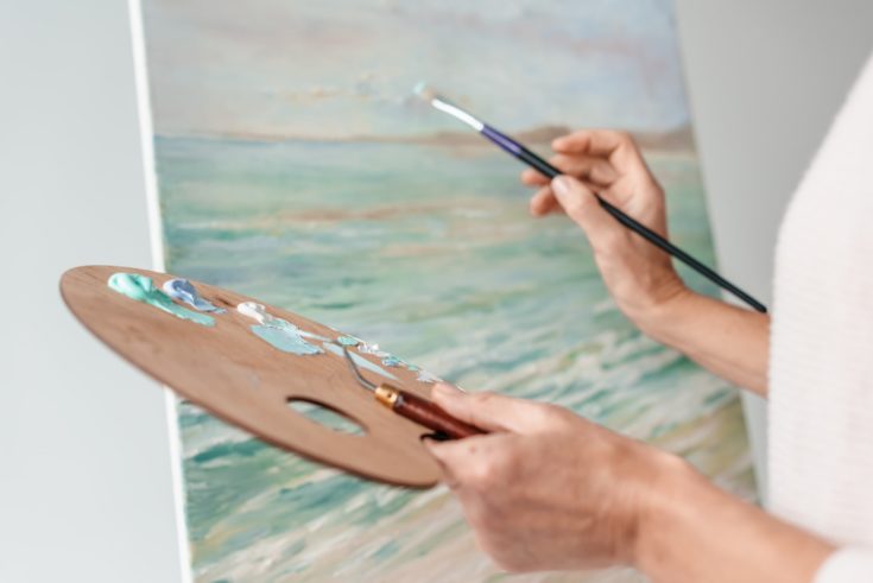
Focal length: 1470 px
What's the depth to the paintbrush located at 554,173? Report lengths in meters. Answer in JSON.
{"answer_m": 0.832}
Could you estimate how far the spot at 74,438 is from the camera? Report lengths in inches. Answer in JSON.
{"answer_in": 28.0}
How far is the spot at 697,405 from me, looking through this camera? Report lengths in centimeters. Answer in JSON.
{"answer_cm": 104.1}
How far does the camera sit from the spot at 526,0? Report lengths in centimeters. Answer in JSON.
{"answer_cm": 98.7}
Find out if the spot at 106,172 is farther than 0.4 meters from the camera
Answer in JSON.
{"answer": true}
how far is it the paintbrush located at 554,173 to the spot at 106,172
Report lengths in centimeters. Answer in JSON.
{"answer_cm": 24.9}
